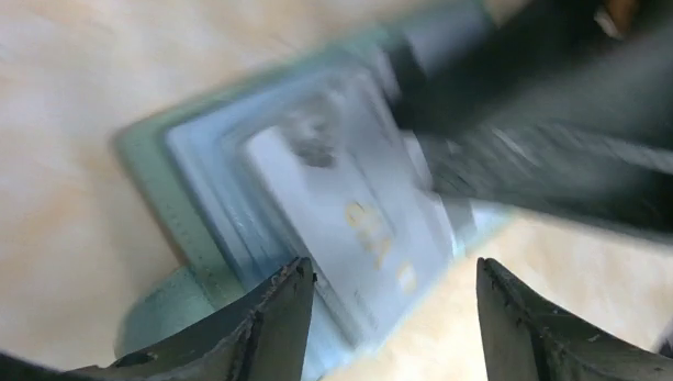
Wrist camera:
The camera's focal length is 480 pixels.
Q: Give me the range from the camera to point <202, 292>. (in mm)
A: Roughly 151 millimetres from the viewpoint.
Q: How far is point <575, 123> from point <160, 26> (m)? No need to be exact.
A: They're about 0.12 metres apart.
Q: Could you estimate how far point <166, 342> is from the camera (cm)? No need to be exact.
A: It's 9 centimetres away.
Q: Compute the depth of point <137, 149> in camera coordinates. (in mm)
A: The depth is 142 millimetres.
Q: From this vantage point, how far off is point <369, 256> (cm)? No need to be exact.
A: The camera is 17 centimetres from point <369, 256>.
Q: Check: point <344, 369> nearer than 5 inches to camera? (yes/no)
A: no
